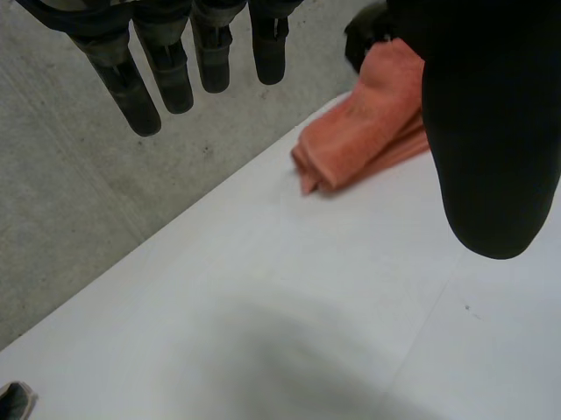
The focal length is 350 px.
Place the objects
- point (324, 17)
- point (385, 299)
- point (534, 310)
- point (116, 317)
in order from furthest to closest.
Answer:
point (324, 17) > point (116, 317) > point (385, 299) > point (534, 310)

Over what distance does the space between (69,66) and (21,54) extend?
0.202 ft

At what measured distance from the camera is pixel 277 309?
29.2 centimetres

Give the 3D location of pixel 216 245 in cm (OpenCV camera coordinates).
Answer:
(-8.7, 4.3, 46.0)

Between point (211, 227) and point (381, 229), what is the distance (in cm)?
29.1

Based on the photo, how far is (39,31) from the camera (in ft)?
1.722

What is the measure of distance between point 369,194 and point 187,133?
1.434 ft

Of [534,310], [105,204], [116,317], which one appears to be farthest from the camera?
[105,204]

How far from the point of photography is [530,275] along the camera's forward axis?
0.209m

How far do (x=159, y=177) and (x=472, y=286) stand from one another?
57.2 centimetres

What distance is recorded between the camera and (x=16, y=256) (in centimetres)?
51.6

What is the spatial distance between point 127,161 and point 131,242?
5.82 inches

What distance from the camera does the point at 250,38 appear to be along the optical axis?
30.57 inches

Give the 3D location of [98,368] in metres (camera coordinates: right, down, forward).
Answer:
(-0.181, 0.155, 0.338)

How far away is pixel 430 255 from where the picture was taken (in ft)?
0.866

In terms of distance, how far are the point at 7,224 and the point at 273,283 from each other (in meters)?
0.443

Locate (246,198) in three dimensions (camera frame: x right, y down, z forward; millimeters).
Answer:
(-57, -24, 569)

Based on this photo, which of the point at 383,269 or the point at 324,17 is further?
the point at 324,17

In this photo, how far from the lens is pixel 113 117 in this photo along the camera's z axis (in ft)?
1.962

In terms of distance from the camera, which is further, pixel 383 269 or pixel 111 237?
pixel 111 237

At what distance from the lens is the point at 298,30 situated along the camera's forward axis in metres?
0.869

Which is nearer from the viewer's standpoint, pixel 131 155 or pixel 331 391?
pixel 331 391

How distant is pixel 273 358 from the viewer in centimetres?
24.8
